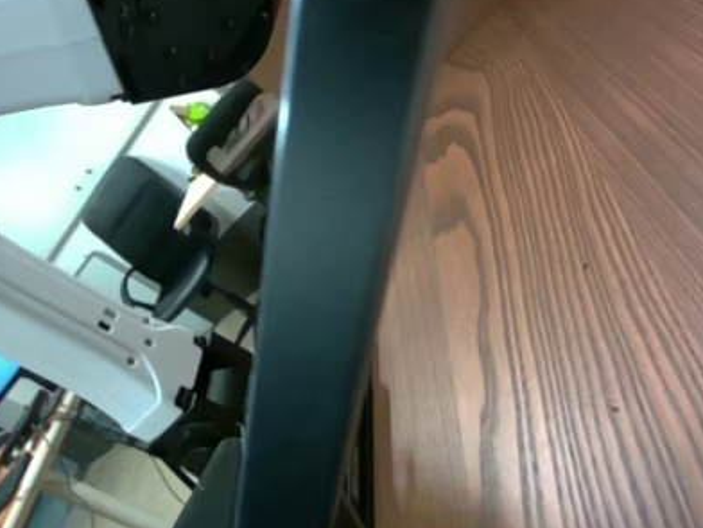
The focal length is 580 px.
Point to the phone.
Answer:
[330,200]

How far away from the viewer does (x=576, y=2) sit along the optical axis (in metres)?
0.583

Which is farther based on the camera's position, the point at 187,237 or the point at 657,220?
the point at 187,237

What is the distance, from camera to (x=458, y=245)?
51.8 centimetres

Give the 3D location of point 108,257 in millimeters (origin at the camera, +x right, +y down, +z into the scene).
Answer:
(-1226, -31, 2803)

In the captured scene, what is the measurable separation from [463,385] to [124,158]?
251.1 cm

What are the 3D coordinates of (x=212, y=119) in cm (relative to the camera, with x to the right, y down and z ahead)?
(-40.8, -42.3, 165.8)

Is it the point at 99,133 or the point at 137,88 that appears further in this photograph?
the point at 99,133

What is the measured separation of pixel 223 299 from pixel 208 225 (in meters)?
0.358

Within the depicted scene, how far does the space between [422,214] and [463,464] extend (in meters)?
0.271

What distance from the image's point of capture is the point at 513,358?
40.1cm

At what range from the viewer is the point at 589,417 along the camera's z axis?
337 millimetres

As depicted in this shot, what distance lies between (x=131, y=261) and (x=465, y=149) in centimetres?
235.3

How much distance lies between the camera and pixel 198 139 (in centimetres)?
170.3

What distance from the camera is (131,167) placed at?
258.7 centimetres

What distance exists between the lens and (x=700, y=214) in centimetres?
35.5

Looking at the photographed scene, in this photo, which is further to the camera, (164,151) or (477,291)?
(164,151)

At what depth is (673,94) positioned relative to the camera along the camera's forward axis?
16.60 inches
